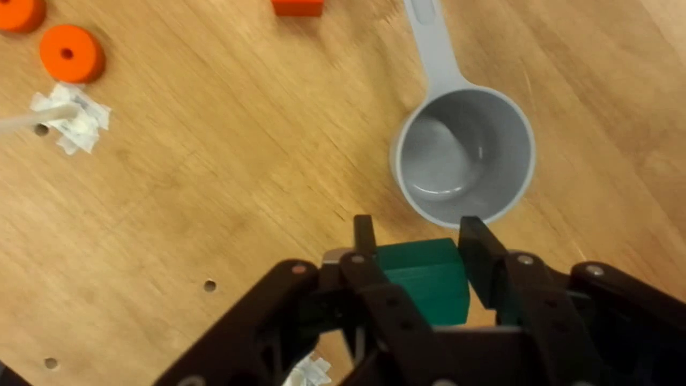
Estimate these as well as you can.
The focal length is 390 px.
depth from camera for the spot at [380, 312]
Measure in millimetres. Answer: 93 millimetres, roughly.
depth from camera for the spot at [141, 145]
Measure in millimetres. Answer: 277 millimetres, roughly.
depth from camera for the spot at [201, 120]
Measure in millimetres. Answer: 278 millimetres, roughly.
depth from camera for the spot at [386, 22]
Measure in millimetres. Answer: 276 millimetres, roughly.
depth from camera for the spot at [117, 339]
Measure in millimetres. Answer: 299 millimetres, roughly.
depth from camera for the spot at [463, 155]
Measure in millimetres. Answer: 293 millimetres, roughly.
